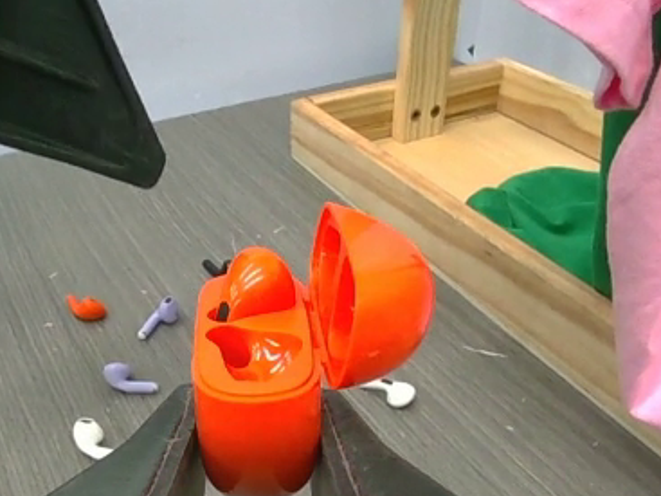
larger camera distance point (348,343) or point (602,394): Point (602,394).
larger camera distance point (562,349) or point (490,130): Point (490,130).
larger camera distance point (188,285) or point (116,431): Point (188,285).
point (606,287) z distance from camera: 38.1 centimeters.
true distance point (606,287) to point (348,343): 31.0 centimeters.
